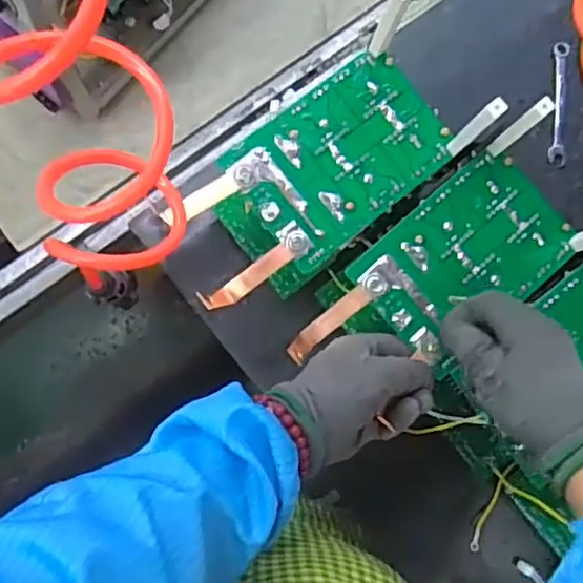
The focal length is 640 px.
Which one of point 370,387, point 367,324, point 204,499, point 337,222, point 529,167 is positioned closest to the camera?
point 204,499

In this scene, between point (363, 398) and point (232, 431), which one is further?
point (363, 398)

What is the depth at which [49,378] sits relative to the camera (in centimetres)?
128.5

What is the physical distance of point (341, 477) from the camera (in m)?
0.623

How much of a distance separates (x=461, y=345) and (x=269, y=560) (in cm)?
20.7

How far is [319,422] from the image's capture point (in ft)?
1.368

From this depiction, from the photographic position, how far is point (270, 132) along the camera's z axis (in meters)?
0.502

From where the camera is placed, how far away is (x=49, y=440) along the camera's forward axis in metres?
1.311

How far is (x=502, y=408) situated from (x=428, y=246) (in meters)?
0.145

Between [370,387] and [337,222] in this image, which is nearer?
[370,387]

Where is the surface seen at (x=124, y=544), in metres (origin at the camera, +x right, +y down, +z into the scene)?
(-0.081, 0.123, 0.316)

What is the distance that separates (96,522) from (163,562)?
0.040 m

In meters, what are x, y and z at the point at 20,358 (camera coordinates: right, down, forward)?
(-0.522, 0.129, 1.250)

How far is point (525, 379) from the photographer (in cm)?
41.3

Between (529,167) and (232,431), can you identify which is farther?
(529,167)

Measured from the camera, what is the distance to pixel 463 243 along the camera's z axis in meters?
0.508

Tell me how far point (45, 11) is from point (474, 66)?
0.427 metres

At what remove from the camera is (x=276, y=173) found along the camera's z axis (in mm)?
499

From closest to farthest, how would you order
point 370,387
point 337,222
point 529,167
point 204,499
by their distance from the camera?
point 204,499
point 370,387
point 337,222
point 529,167

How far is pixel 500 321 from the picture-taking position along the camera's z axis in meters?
0.443

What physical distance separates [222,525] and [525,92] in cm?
54.3

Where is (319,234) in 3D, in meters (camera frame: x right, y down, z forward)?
(0.022, -0.044, 0.498)

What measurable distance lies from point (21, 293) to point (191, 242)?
17.3 centimetres
